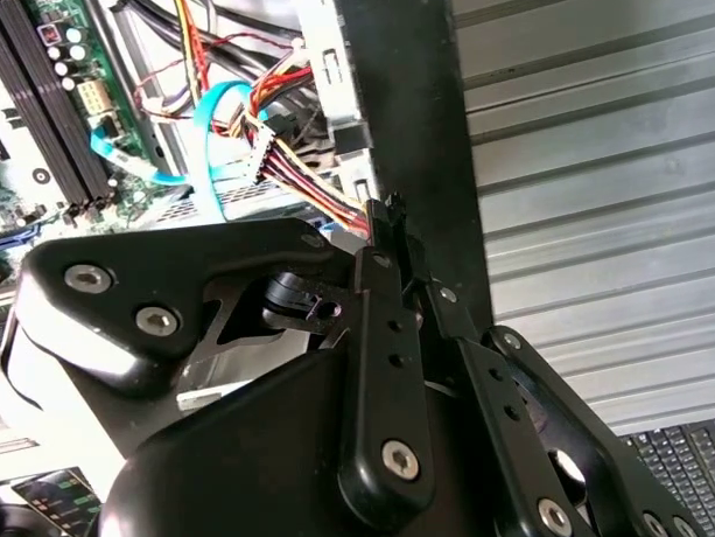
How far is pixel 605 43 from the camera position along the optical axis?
0.31 m

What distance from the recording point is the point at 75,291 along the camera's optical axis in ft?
0.23

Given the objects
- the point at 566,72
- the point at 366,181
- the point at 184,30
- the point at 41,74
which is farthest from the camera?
the point at 566,72

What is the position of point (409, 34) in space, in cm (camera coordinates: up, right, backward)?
(7.6, 1.7, -14.8)

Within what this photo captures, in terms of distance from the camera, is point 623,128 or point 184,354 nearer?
point 184,354

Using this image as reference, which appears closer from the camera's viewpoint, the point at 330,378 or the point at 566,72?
the point at 330,378

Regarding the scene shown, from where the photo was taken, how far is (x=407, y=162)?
168 millimetres

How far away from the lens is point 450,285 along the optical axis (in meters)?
0.19

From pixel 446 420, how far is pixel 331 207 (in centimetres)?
9.3

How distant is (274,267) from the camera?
10.4 cm

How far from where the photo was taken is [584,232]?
37.8 centimetres

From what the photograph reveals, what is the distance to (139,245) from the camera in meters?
0.08

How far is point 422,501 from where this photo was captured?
62 mm

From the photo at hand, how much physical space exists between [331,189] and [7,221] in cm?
31.0

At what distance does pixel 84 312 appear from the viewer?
0.217 feet

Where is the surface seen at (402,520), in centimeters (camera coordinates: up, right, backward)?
(-3.4, 0.6, -6.2)

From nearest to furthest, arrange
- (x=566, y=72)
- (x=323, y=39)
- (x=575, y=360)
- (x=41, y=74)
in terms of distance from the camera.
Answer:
(x=323, y=39), (x=41, y=74), (x=566, y=72), (x=575, y=360)

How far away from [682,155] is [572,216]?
0.293 ft

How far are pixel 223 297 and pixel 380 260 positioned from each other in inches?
1.75

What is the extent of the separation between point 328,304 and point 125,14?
0.29 m

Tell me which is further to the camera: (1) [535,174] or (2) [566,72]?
(1) [535,174]

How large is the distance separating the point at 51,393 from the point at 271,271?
48mm

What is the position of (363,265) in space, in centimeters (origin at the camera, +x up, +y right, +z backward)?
(0.1, 0.1, -11.7)
